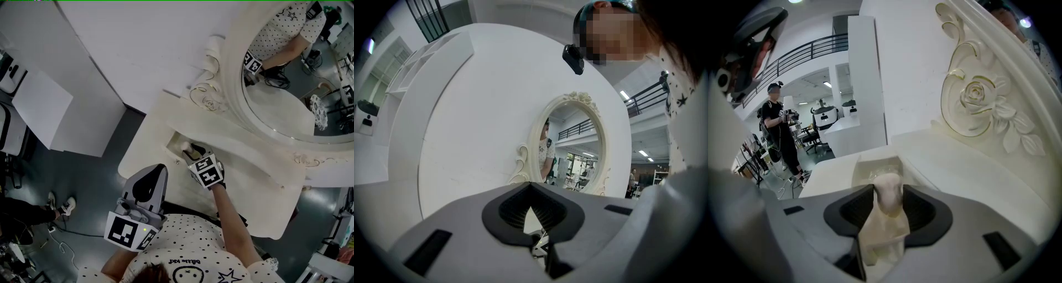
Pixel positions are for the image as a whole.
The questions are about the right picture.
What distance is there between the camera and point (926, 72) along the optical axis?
211 mm

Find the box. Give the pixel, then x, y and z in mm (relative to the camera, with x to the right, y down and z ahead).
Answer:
[873, 165], at (-26, 48, 174)

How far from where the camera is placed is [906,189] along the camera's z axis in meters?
0.09

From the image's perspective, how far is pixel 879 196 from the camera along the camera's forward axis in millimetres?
102

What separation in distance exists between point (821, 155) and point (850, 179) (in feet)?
7.60

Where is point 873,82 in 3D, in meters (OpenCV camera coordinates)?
(-0.107, -0.542, 0.647)

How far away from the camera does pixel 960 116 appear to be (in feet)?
0.41

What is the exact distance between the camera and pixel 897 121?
1.851ft

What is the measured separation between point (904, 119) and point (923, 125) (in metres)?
0.17

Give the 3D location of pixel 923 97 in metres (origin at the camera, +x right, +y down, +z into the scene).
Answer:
(0.137, -0.171, 0.271)

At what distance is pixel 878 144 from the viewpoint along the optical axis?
3.119ft

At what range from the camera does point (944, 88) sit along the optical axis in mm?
141

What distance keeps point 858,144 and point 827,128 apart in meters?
1.52

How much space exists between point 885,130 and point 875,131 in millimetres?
111

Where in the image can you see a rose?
(979, 104)

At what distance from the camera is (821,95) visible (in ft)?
9.61

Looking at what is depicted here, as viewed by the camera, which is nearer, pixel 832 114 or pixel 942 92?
pixel 942 92

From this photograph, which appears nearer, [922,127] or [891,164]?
[891,164]

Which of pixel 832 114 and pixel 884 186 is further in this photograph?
pixel 832 114
